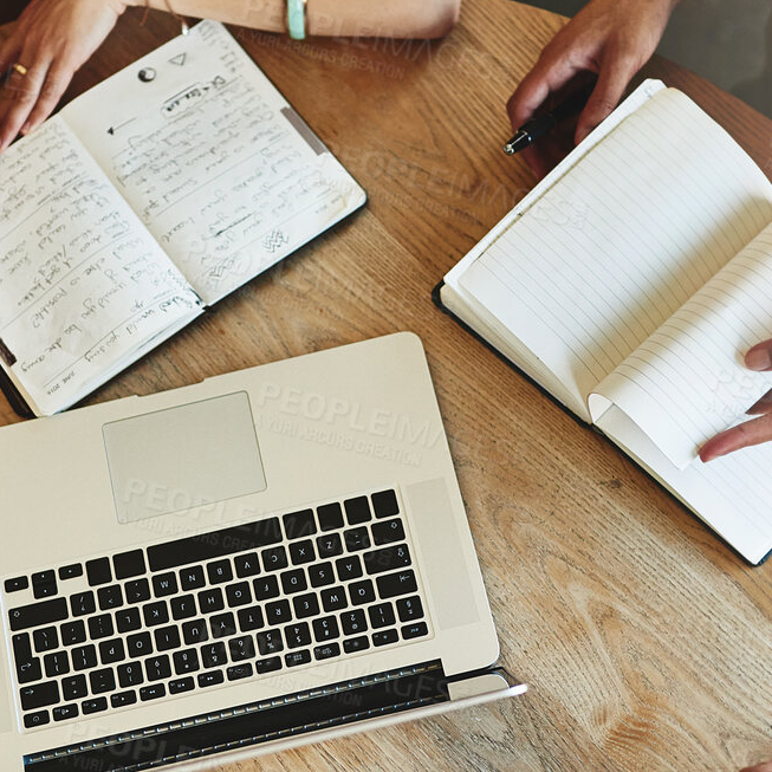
> depth from camera for the silver laptop
(Unit: centimeters)
93.5 cm
> I'd like the distance from the camera to the surface at (478, 67). (Unit: centimeters)
109.3 cm
> what is distance of the blank lined notebook at (679, 309) to the camera
(Unit: centimeters)
95.5 cm
